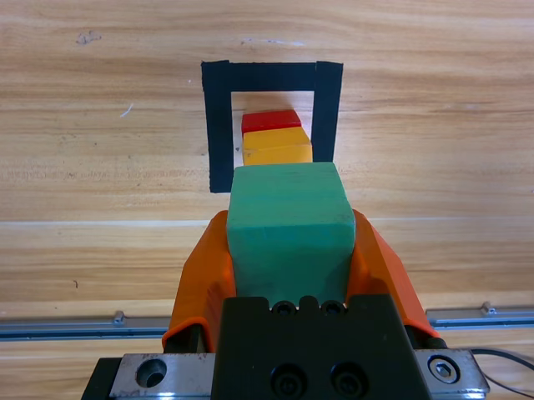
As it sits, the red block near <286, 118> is 0.04 meters tall.
